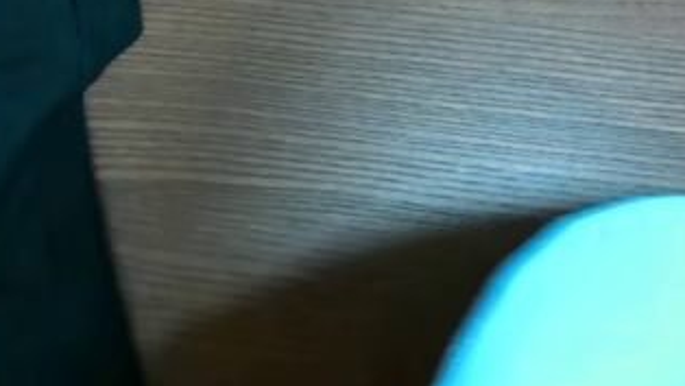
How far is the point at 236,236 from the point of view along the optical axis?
29.0 centimetres

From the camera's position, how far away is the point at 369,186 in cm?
29.3

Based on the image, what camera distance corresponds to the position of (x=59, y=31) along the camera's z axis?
275mm

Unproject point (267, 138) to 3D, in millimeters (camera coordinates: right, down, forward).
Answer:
(-31, -22, 293)

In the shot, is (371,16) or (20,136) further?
(371,16)

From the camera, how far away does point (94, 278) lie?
0.28 meters

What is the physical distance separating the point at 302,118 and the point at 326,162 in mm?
21

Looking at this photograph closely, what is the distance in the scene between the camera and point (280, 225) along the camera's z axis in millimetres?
291

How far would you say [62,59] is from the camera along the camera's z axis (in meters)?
0.28

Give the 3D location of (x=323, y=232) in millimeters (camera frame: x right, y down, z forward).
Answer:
(-8, 16, 291)

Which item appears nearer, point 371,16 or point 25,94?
point 25,94

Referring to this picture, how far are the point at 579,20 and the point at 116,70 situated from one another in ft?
0.64

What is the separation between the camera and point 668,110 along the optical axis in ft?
0.98

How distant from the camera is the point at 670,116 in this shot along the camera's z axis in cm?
29.8

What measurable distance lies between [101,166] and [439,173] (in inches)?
5.49

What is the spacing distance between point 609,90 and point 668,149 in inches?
1.36

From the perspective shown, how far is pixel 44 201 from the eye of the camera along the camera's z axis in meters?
0.28

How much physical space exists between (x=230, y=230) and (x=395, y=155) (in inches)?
2.94

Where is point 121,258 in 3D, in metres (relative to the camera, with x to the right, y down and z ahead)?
(-0.091, 0.027, 0.288)
